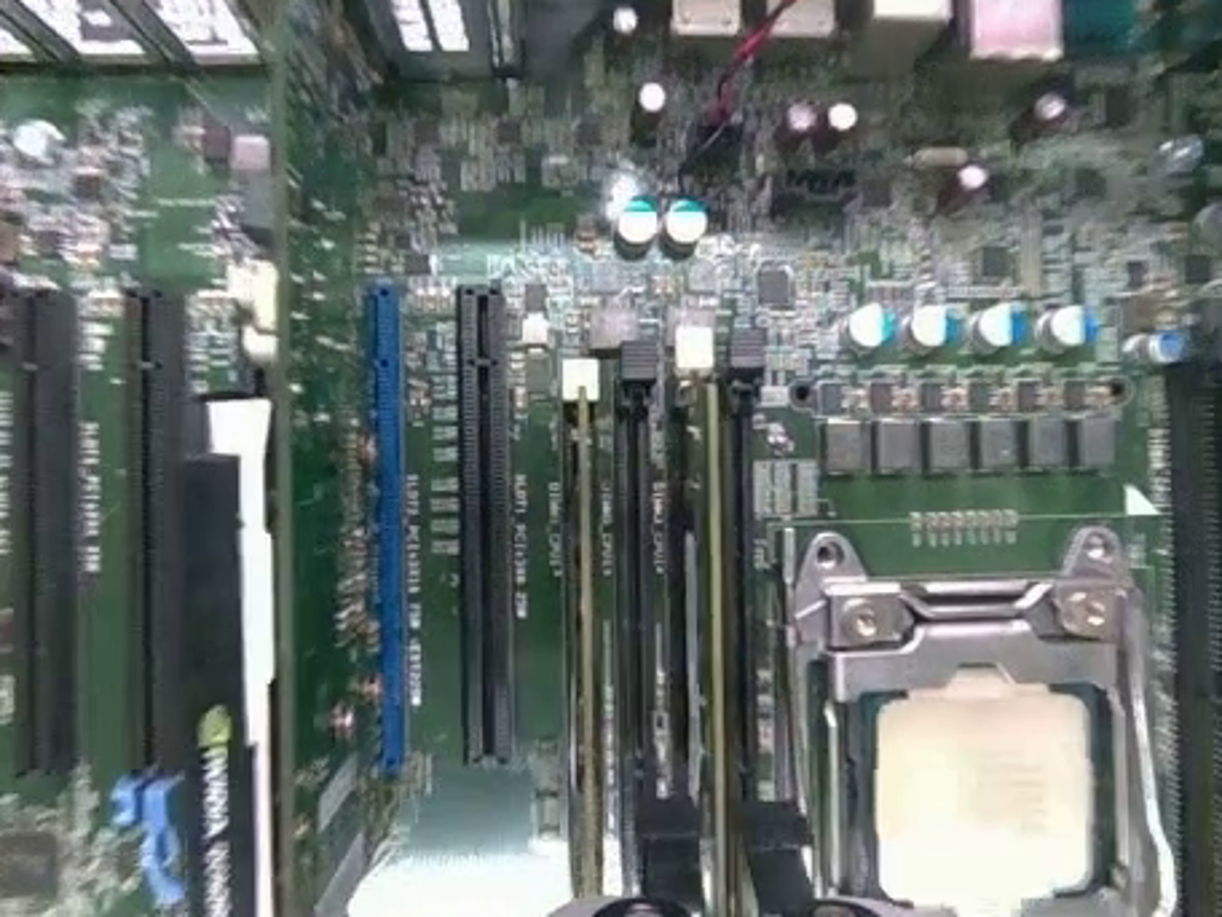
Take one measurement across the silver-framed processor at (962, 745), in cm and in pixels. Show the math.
True size ≈ 7.4 cm
Opposite edges: (790, 749), (1152, 742)
Size in the image = √((1152 − 790)² + (749 − 742)²) = 362 px
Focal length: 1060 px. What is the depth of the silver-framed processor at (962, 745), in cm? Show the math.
Depth = focal length × true size / size in the image = 1060 × 7.4 / 362 = 21.7 cm
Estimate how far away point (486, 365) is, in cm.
20.2
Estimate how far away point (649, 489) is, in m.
0.207
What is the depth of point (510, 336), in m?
0.207
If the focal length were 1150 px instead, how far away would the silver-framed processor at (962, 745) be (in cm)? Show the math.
Depth = focal length × true size / size in the image = 1150 × 7.4 / 362 = 23.5 cm
